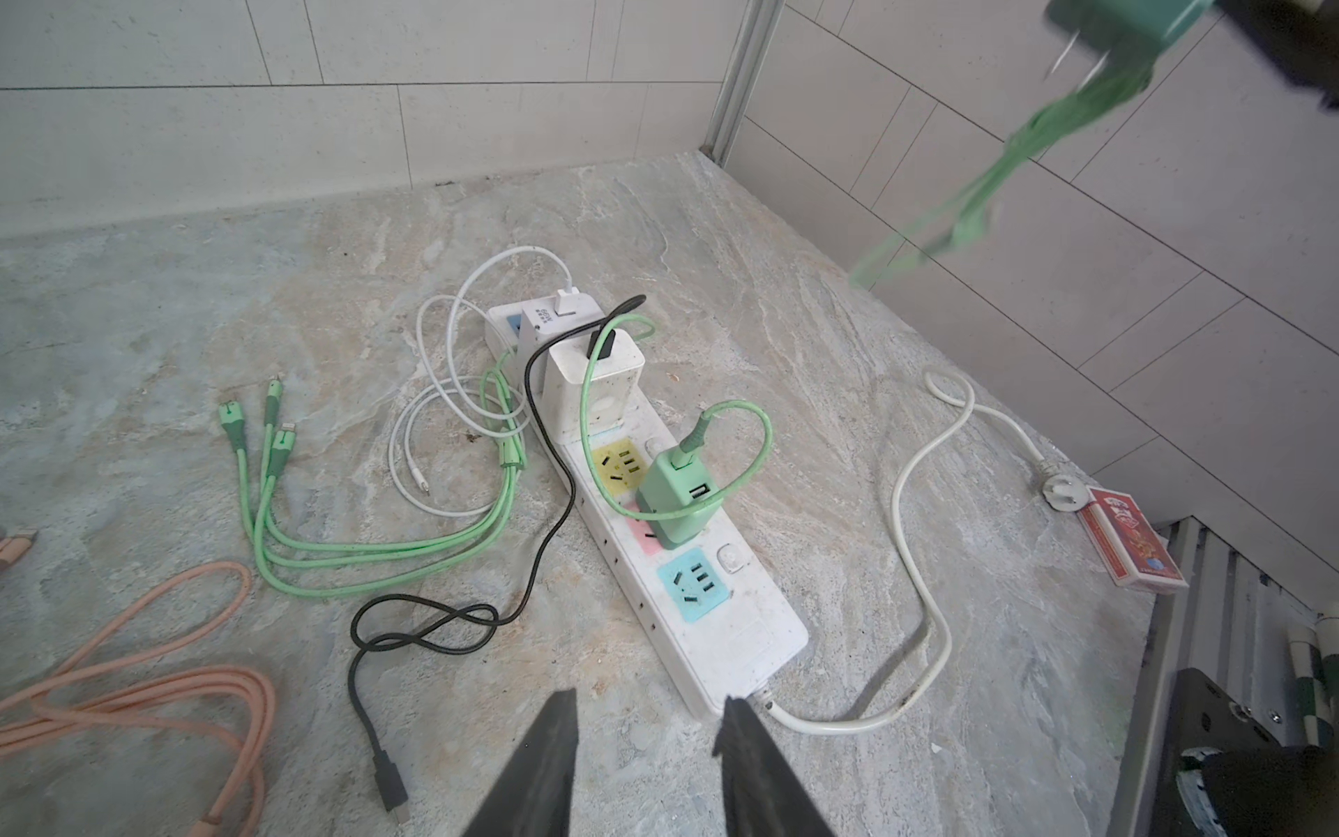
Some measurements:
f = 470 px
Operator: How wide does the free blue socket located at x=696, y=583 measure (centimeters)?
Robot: 3.2 cm
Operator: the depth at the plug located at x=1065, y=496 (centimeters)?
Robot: 44.4 cm
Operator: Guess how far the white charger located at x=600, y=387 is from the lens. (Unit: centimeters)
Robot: 27.7 cm
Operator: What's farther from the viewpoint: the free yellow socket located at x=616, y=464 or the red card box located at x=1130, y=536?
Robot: the red card box
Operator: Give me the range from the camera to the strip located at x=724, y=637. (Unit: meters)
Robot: 0.263 m
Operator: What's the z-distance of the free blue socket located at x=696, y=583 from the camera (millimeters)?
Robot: 276 mm
